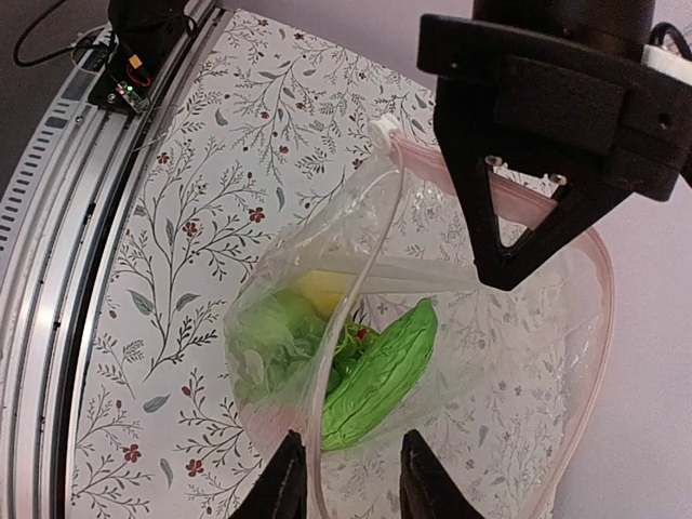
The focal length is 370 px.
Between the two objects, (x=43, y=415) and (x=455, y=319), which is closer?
(x=43, y=415)

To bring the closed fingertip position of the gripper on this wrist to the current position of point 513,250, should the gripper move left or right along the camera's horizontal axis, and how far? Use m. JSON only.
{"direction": "right", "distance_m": 0.064}

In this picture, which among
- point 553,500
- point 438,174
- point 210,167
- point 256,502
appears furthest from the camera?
point 553,500

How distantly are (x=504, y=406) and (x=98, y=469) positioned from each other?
52.0 centimetres

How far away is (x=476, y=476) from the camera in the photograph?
0.43 m

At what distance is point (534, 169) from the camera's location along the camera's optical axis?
0.10m

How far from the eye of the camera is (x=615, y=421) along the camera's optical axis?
1.476 feet

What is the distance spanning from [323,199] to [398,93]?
26.8cm

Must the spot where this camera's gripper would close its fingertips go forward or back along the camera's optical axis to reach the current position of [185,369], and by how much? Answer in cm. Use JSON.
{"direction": "forward", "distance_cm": 23.0}

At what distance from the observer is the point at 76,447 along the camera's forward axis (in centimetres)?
25.1

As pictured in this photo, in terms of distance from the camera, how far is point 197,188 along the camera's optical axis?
1.251 ft

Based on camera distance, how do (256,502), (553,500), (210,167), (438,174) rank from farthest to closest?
(553,500)
(210,167)
(438,174)
(256,502)

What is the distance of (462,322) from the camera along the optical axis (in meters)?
0.49

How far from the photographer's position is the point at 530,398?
0.51 meters

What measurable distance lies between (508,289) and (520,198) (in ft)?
0.14

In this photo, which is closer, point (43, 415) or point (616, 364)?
point (43, 415)

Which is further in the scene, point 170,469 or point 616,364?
point 616,364

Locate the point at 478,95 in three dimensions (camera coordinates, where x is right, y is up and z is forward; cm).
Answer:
(3.4, 4.2, 8.6)

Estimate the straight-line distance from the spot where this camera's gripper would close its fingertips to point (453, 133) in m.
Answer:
0.09

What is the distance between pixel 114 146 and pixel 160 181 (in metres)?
0.07

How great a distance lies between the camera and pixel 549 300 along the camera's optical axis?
0.60 meters

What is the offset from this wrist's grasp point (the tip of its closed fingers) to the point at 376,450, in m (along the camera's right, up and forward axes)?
(0.032, -0.168, 0.288)

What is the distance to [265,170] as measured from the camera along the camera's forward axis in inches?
16.73

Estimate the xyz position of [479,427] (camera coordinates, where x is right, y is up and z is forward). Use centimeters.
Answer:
(18.3, -23.6, 45.1)

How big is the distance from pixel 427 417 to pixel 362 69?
533 millimetres

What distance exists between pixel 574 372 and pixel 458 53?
2.179ft

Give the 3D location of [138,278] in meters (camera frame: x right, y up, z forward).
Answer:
(-0.208, -0.021, 0.328)
